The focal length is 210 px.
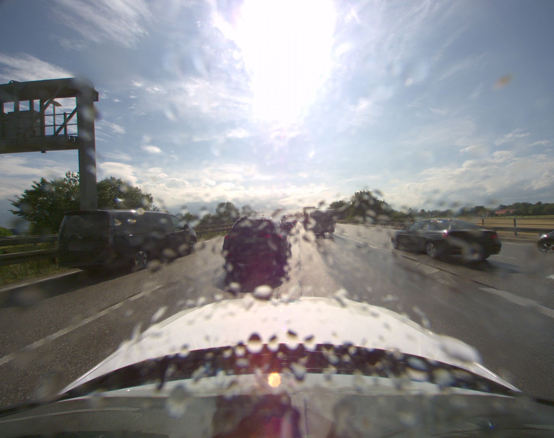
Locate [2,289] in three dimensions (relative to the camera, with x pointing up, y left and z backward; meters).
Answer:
(-1.69, 6.67, -4.97)

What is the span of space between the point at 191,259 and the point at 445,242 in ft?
29.9

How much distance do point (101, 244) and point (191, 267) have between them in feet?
8.06

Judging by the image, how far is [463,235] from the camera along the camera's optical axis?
6.51 m

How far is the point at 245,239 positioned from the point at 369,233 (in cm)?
1659

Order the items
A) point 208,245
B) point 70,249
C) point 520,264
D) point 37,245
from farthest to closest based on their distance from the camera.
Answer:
point 208,245 > point 37,245 > point 520,264 > point 70,249

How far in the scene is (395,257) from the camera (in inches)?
303

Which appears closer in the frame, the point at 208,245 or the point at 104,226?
the point at 104,226

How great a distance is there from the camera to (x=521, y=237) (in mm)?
12397

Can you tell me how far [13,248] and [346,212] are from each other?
76095mm

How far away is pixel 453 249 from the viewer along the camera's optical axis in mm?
6520

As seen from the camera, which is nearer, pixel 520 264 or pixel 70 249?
pixel 70 249

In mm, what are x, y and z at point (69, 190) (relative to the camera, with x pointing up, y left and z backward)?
(4260, 33828, -33206)

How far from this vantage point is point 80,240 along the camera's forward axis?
18.0ft

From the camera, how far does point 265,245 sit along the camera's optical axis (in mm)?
5496

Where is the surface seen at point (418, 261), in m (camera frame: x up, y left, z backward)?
(-1.51, -4.79, -7.21)

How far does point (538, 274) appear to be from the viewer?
207 inches

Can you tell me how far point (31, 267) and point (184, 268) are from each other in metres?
4.41

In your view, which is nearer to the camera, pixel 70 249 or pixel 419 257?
pixel 70 249

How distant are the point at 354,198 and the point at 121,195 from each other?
52.6 meters

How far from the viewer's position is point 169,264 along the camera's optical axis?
7.44 meters

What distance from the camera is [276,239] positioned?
5.58 metres

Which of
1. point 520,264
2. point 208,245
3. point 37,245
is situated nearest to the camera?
point 520,264
